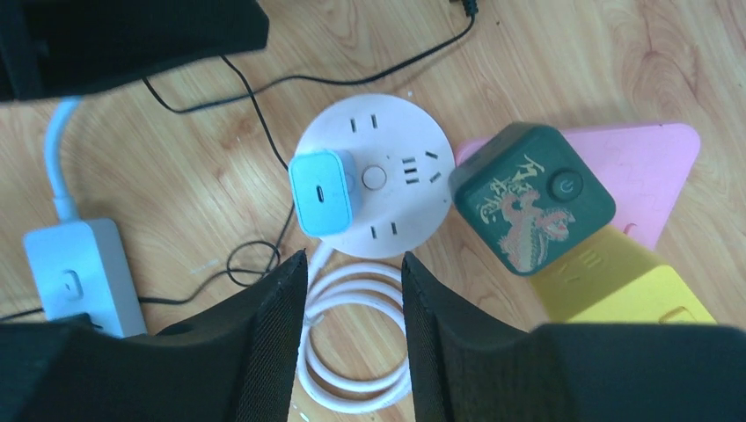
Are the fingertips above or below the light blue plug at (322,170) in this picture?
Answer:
Below.
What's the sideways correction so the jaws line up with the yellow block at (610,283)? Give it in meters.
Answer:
0.122 m to the right.
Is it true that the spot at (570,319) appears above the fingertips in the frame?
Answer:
No.
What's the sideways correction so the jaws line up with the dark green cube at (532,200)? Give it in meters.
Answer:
0.080 m to the right.
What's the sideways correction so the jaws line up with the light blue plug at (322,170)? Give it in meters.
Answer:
0.018 m to the left.
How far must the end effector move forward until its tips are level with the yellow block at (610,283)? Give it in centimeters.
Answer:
0.9 cm.
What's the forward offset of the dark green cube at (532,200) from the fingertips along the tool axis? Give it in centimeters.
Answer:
3.2 cm.
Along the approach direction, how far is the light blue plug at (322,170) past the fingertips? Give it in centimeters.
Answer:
5.4 cm.
